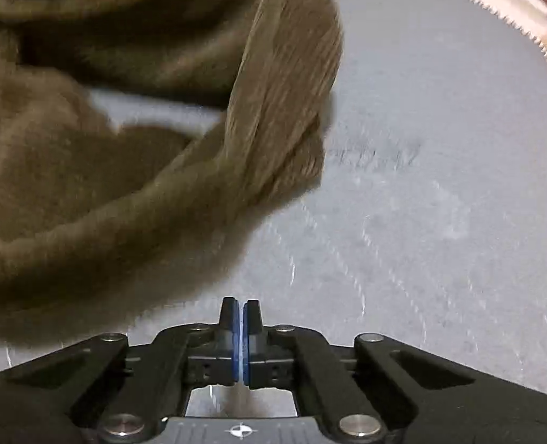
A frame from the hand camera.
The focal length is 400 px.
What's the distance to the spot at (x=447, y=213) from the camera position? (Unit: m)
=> 0.358 meters
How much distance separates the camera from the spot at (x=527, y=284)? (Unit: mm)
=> 334 millimeters
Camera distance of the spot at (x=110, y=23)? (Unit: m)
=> 0.286 meters
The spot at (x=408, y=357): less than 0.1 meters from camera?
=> yes
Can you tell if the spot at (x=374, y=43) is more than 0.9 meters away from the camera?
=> no
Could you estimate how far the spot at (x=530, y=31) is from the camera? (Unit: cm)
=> 106.3 centimeters
